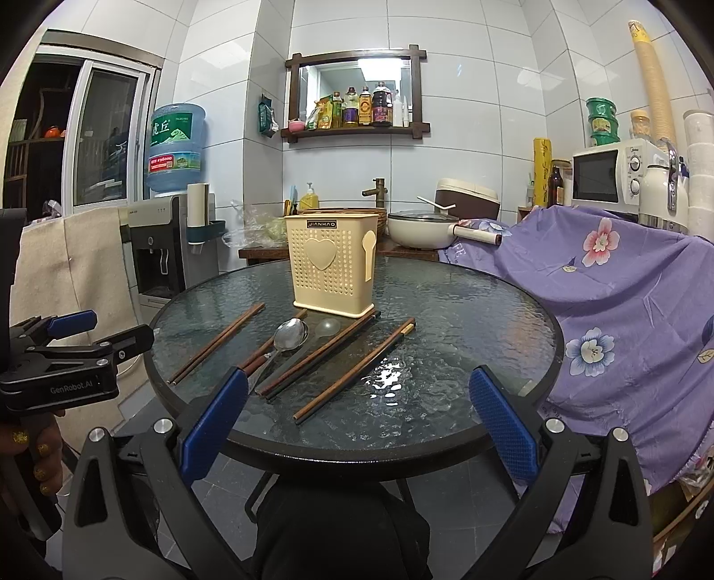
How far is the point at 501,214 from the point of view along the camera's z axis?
4.192 feet

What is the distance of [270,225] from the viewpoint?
1.110 meters

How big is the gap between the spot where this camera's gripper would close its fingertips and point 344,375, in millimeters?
156

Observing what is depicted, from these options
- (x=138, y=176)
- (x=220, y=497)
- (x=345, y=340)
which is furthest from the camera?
(x=138, y=176)

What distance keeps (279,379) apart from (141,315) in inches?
46.90

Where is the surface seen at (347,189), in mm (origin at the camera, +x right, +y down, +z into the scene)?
(-46, -516, 1380)

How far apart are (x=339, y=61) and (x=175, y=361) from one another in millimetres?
1614

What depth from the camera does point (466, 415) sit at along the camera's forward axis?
8.55 inches

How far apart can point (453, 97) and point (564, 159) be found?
0.655m

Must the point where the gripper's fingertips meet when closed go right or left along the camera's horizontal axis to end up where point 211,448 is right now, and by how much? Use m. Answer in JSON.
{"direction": "left", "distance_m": 0.049}

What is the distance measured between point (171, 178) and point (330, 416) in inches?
44.51

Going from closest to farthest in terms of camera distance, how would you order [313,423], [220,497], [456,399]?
1. [313,423]
2. [456,399]
3. [220,497]

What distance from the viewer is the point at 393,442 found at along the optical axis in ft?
0.638

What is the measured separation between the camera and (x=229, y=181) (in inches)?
41.43

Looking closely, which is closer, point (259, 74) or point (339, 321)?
point (339, 321)

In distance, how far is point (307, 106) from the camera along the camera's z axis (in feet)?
4.197

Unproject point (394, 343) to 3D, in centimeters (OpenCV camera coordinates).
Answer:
(4.9, 7.1, 34.8)

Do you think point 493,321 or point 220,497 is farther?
point 220,497

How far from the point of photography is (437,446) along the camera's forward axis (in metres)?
0.183

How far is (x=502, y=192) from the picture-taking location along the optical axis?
1.241 meters

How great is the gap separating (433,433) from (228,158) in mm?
1245

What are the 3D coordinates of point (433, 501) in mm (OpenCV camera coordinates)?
(252, 703, 678)

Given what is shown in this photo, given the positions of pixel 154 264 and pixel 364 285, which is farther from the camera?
pixel 154 264

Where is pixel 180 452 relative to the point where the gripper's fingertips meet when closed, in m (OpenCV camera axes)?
(-0.052, 0.011, -0.073)

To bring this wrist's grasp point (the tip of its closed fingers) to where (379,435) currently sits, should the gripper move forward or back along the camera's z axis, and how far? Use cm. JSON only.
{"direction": "forward", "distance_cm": 7.3}

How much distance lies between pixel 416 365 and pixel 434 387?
0.045 m

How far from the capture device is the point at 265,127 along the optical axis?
3.498 feet
